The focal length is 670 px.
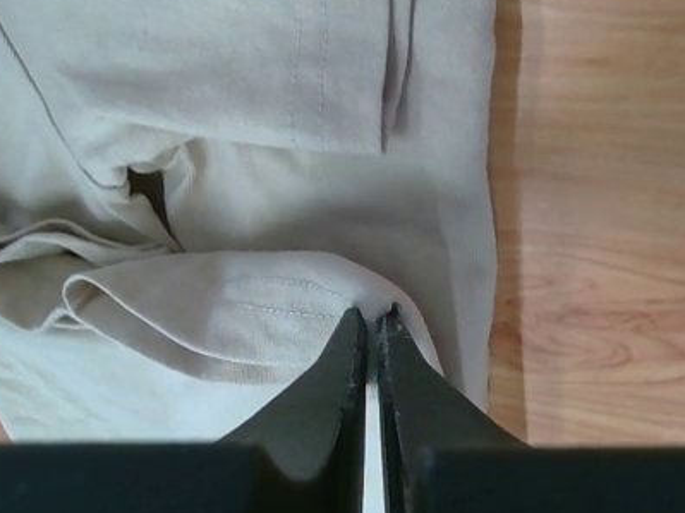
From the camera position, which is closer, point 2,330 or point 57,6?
point 57,6

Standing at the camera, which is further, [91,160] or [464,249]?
[91,160]

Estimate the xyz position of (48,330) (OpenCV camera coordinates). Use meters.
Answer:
(-0.103, 0.026, 0.240)

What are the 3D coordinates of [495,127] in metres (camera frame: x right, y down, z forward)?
(0.037, -0.031, 0.157)

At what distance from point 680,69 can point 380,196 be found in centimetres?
7.9

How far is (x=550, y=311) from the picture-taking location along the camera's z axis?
0.178 m

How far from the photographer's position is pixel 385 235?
0.183m

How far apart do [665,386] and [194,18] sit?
157mm

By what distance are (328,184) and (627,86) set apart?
0.266 ft

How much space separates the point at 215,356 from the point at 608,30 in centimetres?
12.9

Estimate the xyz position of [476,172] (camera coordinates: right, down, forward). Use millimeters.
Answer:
(33, -21, 162)

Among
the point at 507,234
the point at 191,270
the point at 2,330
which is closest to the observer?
the point at 507,234

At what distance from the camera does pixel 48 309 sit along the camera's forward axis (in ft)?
0.747

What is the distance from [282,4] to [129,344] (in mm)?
110

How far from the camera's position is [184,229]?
0.215 m

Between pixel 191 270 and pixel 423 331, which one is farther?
pixel 191 270

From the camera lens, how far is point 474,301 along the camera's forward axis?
18.4 centimetres

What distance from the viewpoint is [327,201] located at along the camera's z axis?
18.7cm

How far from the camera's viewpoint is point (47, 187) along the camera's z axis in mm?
232

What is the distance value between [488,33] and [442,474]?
0.415 ft

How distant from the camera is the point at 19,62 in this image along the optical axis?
203 millimetres

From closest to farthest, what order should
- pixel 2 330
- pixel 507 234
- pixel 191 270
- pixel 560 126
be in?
pixel 560 126 → pixel 507 234 → pixel 191 270 → pixel 2 330

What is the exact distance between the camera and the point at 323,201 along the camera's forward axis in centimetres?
18.8
